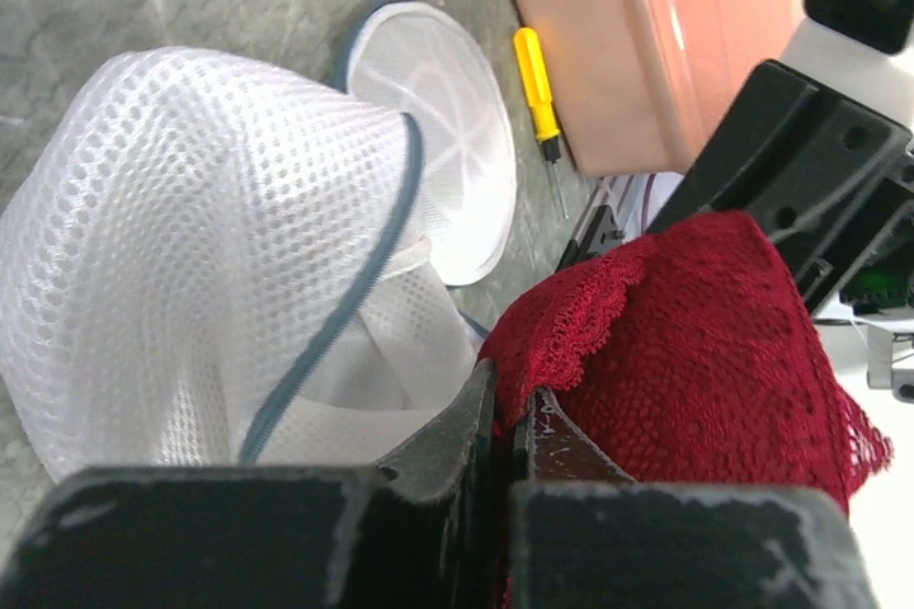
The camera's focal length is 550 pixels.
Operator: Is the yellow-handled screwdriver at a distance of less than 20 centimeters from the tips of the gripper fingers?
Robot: no
